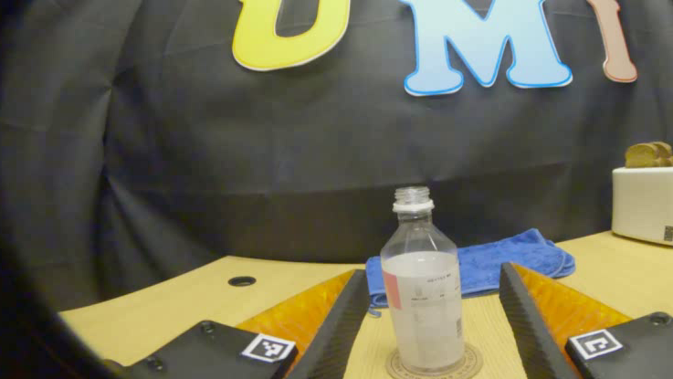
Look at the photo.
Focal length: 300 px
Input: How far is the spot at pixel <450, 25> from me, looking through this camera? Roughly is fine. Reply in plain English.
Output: Somewhere near 19 in.
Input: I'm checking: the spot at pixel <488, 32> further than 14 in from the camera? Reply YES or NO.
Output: YES.
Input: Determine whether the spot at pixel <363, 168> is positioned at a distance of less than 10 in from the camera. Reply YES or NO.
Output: NO.
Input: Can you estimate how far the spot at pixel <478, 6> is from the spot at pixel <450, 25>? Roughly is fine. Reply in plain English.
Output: About 4 in.
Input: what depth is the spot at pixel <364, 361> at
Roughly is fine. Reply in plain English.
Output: Looks like 11 in.
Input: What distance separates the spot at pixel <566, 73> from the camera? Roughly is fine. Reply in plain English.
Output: Around 17 in.
